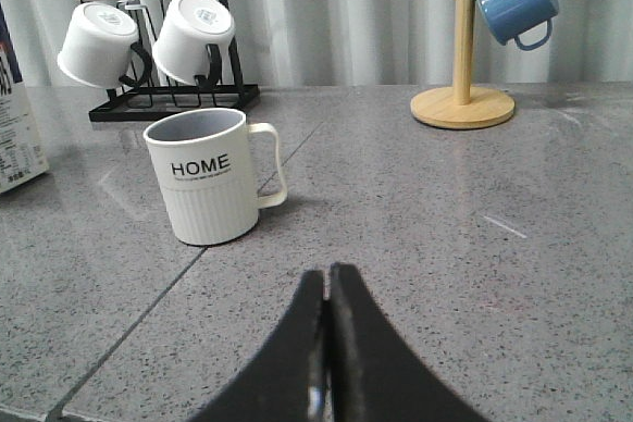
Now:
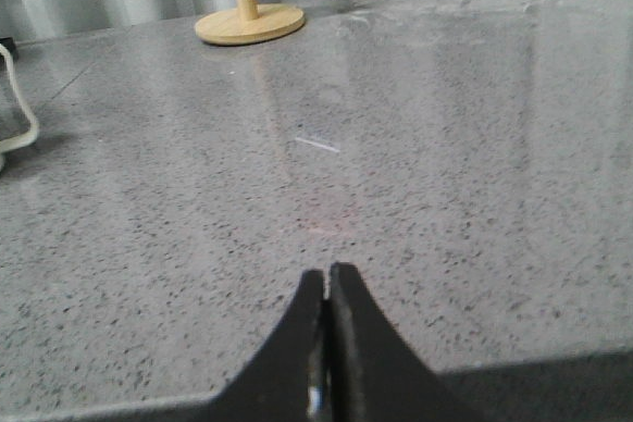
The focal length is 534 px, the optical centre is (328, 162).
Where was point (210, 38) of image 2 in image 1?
[423, 119]
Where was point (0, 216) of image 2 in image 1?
[259, 269]
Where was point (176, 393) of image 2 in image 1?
out of view
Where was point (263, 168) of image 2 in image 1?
[469, 279]
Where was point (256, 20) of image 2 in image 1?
[467, 105]
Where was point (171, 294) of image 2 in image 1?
hidden
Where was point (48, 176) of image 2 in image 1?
[292, 238]
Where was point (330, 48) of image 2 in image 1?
[538, 151]
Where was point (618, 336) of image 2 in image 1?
out of view
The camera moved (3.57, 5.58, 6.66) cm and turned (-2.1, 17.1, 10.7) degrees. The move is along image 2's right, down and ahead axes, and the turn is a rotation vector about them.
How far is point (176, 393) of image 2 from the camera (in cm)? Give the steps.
Match in image 1: out of view, so can't triangulate
Depth by eye ≈ 19.3 cm
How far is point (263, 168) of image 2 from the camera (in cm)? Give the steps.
Match in image 1: (469, 279)
Lens distortion: small
With the camera's turn undone = (469, 279) rotated by (2.1, -17.1, -10.7) degrees = (323, 242)
Parallax in y = 242 - 168 = 74 px
Pixels from centre = 242 - 162 = 80 px
Depth = (focal length × move down - pixels from centre × move ahead) / parallax = (534 × 5.58 - 80 × 6.66) / 74 = (2979.72 - 532.8) / 74 = 2446.92 / 74 = 33.1 cm
